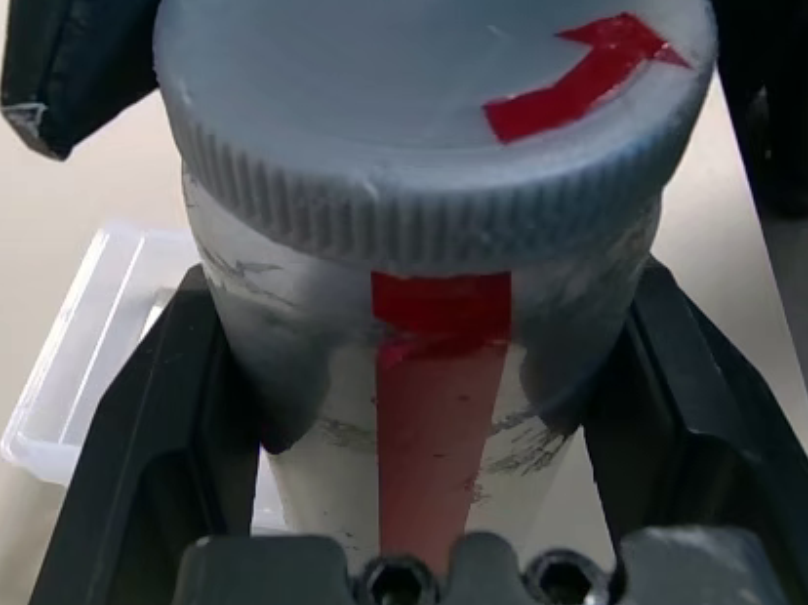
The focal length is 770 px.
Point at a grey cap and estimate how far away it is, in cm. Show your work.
Location: (414, 51)
Endpoints: (157, 71), (709, 71)
Apparent size = 709 - 157 = 552 px
Physical size: about 5.0 cm
Distance from the camera = focal length * physical size / apparent size = 770 * 5.0 / 552 = 7.0 cm
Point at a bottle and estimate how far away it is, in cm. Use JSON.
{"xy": [434, 385], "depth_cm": 8.0}
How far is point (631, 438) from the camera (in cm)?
9.2
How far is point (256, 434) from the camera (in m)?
0.107
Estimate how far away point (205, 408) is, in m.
0.087
